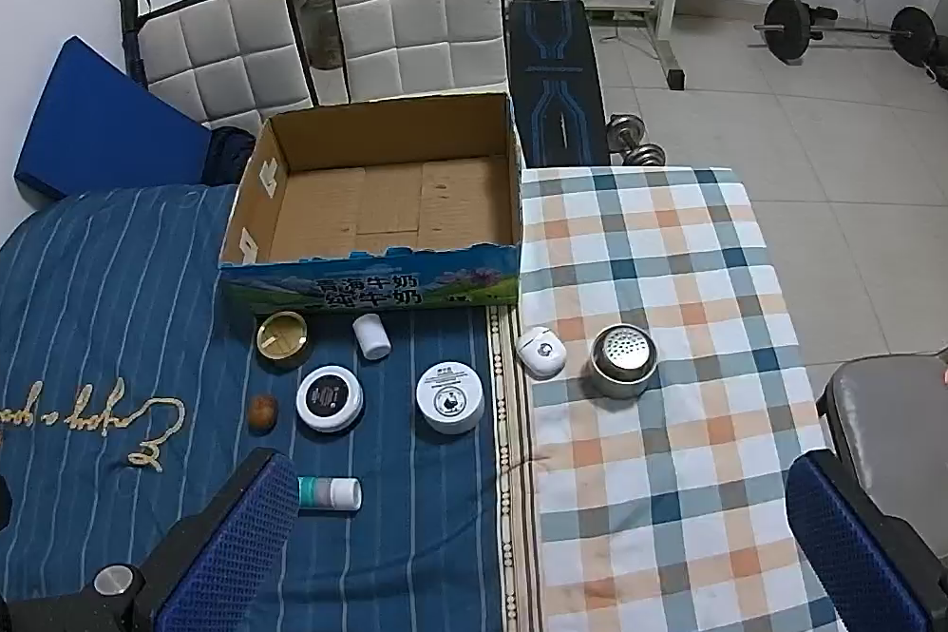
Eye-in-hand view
If a lidar swept both from the same distance, which of the cardboard box @ 390,203 or the small white cylinder @ 448,392 would it hit with more beams? the cardboard box
Does the small white cylinder @ 448,392 need a bigger clear spot on the shelf than the cardboard box @ 390,203 before the robot sets it down? no
